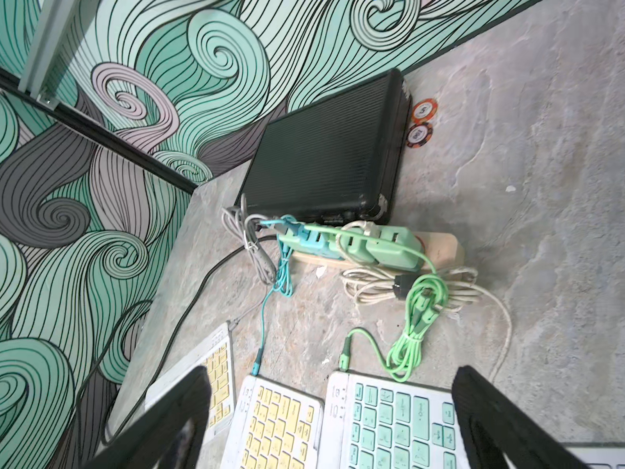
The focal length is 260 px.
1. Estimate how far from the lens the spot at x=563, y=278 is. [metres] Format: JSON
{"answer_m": 0.210}
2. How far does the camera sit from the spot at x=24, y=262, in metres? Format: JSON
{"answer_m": 0.594}
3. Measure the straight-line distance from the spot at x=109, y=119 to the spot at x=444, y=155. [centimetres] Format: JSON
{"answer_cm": 79.7}
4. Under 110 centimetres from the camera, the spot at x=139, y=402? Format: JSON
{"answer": true}
